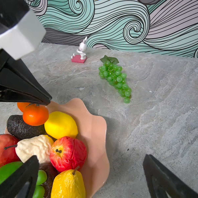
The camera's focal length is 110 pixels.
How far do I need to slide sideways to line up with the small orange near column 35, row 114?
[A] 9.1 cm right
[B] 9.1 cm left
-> [B]
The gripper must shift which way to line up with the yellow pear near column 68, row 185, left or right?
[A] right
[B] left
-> [B]
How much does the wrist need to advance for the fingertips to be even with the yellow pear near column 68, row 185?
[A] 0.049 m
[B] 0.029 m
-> [B]
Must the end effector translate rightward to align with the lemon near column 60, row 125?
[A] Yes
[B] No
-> [B]
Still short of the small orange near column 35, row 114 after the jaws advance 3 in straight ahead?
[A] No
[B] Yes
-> [B]
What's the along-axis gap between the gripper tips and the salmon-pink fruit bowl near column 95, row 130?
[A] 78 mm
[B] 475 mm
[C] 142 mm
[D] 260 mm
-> [C]
